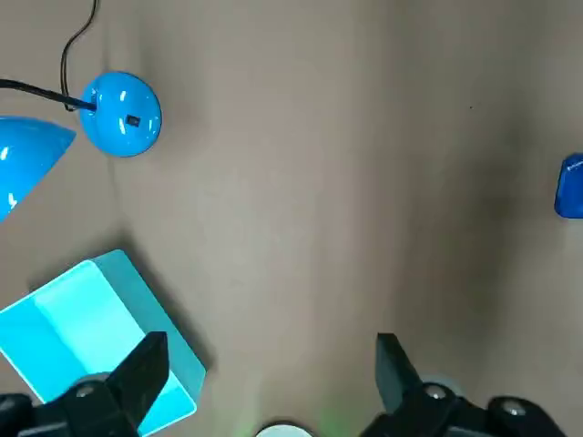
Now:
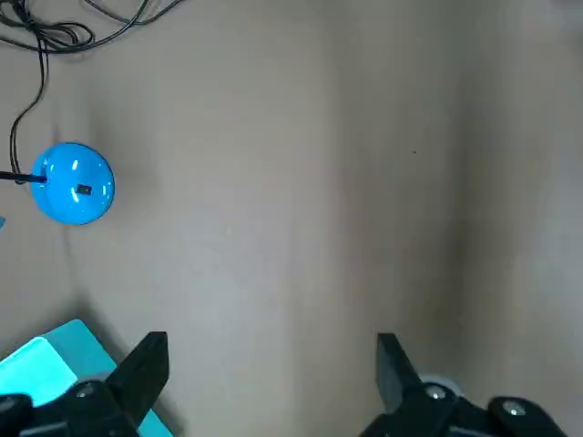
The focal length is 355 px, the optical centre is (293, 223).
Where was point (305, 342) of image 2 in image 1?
[337, 291]
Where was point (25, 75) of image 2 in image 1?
out of view
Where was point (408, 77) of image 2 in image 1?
[476, 25]
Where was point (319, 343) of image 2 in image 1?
[350, 294]
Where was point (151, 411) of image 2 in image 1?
[184, 341]
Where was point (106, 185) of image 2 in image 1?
[152, 119]
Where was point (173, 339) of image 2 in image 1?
[209, 276]
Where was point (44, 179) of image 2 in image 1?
[94, 107]
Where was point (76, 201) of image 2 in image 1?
[124, 133]
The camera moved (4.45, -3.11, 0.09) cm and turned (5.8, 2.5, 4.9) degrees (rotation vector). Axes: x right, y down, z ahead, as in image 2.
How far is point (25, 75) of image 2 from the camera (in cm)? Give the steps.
Same point in image 1: out of view, so can't triangulate
Depth by eye ~ 59.7 cm
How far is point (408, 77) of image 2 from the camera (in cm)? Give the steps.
Same point in image 1: (476, 25)
Lens distortion: small
Without the rotation = (476, 25) rotated by (-5.8, -2.5, -4.9) degrees = (434, 60)
Shift in x = 434 - 408 = 26 px
Pixels from centre = 434 - 293 = 141 px
Depth = (focal length * move right - pixels from centre * move ahead) / shift = (355 * 4.45 - 141 * 0.09) / 26 = (1579.75 - 12.69) / 26 = 1567.06 / 26 = 60.3 cm
